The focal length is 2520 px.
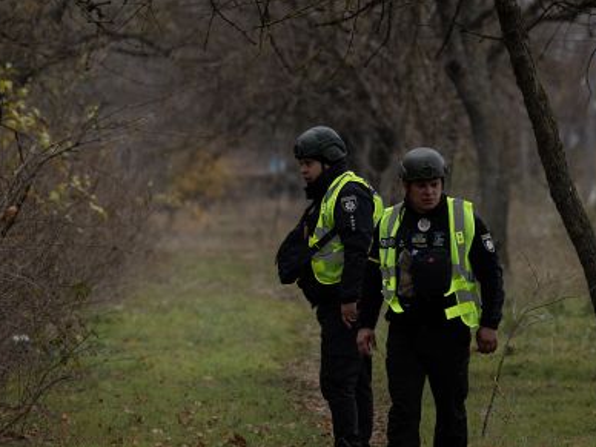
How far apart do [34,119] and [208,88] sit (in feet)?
90.9

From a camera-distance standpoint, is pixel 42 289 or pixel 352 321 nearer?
pixel 42 289

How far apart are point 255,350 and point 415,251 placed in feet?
57.2

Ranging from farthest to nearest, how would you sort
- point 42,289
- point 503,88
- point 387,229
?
point 503,88 > point 387,229 > point 42,289

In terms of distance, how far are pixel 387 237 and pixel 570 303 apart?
2287 centimetres

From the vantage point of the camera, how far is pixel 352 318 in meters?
16.2

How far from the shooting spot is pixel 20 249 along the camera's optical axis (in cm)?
1588

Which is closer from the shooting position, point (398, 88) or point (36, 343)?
point (36, 343)

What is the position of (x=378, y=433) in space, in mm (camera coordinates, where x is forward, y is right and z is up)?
(21248, 682, -1779)

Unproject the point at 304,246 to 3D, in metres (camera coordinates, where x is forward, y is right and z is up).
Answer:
(16.86, 0.05, -0.15)

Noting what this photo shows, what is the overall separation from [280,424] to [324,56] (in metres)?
29.2

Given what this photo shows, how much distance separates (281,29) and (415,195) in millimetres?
34857

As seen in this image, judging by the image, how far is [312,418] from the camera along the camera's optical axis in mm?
22541

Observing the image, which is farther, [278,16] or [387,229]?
[278,16]

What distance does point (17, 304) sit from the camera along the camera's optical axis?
57.2 ft

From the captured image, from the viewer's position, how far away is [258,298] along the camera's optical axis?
4742 centimetres

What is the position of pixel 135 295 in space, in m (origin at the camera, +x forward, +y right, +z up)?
(47.52, -3.06, -1.36)

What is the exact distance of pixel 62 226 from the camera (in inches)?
872

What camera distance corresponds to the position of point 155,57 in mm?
46717

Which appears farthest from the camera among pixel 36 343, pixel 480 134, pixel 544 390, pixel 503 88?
pixel 503 88

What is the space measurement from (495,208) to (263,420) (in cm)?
2149

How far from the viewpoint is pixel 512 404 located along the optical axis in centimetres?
2314

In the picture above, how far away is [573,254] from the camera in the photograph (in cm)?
4094
